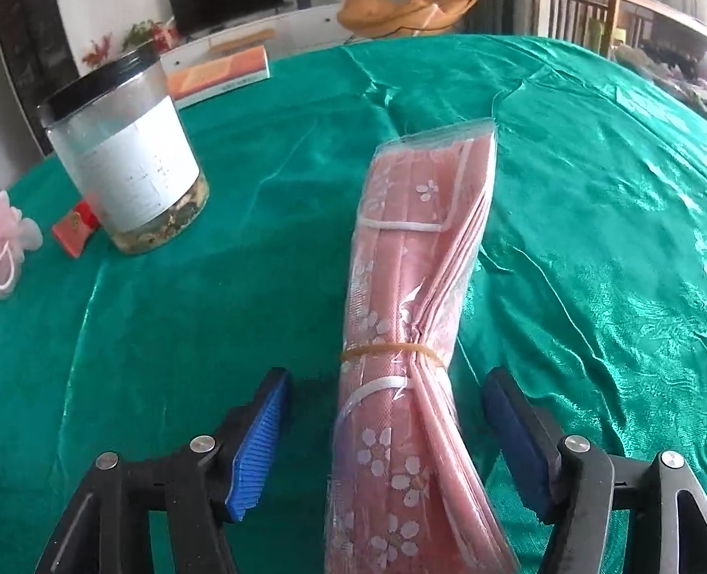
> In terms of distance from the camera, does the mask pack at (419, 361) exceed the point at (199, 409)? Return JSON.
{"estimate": false}
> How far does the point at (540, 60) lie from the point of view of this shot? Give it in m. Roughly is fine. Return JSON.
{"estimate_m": 0.36}
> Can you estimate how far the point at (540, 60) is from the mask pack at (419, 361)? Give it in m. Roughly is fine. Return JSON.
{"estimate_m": 0.49}
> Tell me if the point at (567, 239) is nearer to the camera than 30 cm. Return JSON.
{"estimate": true}
